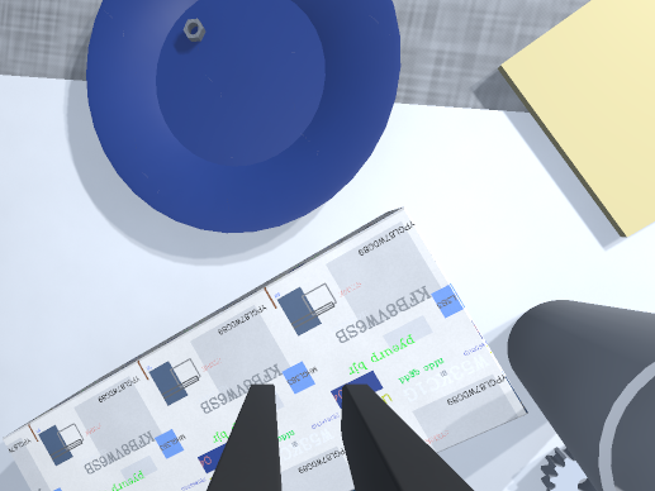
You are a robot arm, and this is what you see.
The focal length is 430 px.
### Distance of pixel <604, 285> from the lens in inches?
8.3 inches

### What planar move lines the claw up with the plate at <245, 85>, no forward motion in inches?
0.8 inches to the left, 3.9 inches up

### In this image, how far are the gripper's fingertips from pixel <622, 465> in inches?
5.9 inches

